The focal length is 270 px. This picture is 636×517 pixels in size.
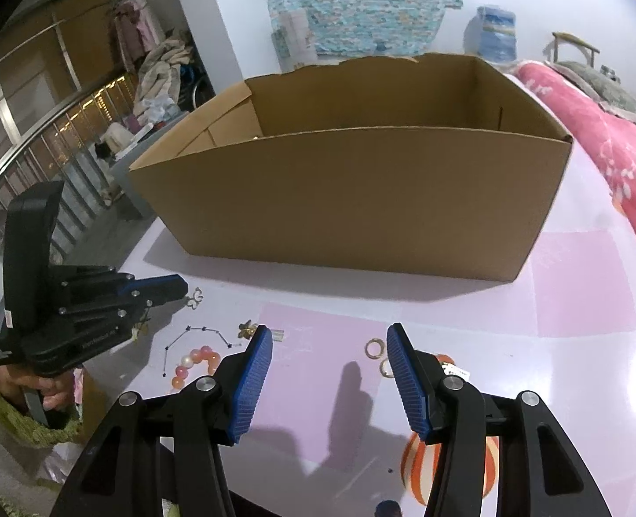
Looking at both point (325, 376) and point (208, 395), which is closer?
point (208, 395)

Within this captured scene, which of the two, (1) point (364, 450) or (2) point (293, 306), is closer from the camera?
(1) point (364, 450)

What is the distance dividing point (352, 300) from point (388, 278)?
0.030 m

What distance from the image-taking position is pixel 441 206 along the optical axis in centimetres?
12.5

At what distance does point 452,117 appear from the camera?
259mm

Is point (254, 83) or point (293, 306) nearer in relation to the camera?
point (293, 306)

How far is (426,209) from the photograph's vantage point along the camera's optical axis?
0.130m

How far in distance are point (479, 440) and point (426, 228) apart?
11.4 cm

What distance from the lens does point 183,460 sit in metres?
0.045

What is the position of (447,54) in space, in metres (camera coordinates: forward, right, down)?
(0.205, 0.135, -0.222)

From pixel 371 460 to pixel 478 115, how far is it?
320mm

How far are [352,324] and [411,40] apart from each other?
1.950 meters

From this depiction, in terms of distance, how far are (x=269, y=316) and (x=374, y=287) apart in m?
0.079

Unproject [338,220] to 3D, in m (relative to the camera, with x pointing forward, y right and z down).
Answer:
(0.157, 0.012, -0.022)

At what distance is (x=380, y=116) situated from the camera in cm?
29.3

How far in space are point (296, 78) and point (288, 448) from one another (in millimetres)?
366

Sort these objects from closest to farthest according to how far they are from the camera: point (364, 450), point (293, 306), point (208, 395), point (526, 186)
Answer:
point (208, 395) → point (526, 186) → point (364, 450) → point (293, 306)

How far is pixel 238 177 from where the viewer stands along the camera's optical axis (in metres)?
0.150

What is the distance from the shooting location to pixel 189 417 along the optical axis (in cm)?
6.0

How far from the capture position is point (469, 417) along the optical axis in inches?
2.20

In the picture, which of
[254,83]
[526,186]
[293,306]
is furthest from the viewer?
[254,83]

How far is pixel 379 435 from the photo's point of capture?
124mm

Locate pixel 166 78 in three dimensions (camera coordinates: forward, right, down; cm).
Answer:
(132.9, -105.6, -123.3)
